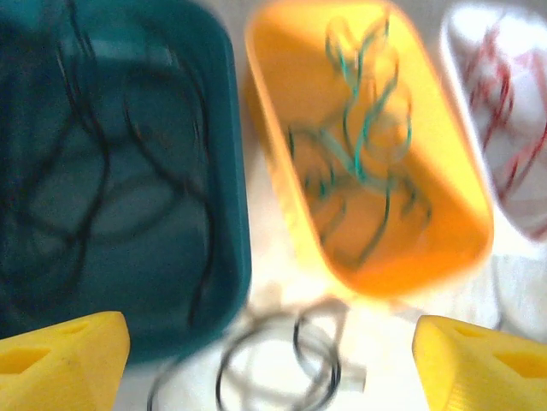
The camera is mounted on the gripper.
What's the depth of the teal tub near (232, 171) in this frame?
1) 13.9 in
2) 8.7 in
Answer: 2) 8.7 in
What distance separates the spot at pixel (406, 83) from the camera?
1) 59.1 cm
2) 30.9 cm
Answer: 2) 30.9 cm
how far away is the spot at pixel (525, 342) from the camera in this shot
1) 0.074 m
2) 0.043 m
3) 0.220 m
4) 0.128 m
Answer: 1) 0.074 m
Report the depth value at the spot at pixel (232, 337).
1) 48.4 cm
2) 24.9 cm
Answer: 2) 24.9 cm
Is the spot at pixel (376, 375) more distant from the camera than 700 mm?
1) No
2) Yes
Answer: 1) No
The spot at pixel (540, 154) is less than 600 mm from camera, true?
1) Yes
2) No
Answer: 1) Yes
